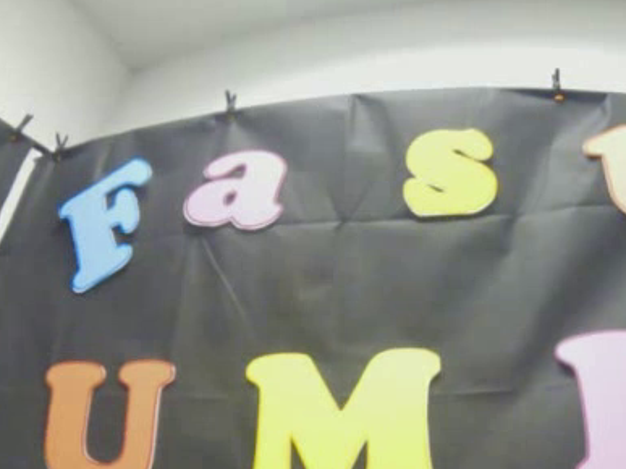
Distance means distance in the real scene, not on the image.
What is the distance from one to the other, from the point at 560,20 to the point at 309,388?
1.808 m

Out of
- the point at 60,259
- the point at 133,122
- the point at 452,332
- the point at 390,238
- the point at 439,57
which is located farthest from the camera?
the point at 133,122

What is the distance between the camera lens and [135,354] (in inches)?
38.58

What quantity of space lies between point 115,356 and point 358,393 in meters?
0.514

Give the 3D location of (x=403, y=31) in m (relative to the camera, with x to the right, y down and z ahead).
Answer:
(0.277, -0.918, 1.880)

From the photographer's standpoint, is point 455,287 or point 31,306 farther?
point 31,306

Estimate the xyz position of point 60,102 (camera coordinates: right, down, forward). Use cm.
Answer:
(-109.0, -71.0, 194.2)

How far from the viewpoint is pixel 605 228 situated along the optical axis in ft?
2.881

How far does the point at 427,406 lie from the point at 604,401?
0.931ft

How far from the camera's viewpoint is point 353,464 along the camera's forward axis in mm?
747

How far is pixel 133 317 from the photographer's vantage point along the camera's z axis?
103.3 centimetres

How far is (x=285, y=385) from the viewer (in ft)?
2.850

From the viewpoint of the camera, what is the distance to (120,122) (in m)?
2.141

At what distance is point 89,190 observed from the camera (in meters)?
1.308

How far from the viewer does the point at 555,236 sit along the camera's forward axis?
898 mm

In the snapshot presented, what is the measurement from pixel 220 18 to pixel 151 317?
1.774m

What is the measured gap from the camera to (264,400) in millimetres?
860

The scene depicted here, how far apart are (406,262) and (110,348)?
2.052 feet

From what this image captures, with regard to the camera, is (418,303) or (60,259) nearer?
(418,303)

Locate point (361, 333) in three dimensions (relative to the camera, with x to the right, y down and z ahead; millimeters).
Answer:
(84, 196, 897)

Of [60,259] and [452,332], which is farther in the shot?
[60,259]

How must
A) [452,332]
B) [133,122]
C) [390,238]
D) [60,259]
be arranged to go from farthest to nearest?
[133,122] → [60,259] → [390,238] → [452,332]

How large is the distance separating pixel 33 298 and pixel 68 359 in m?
0.250
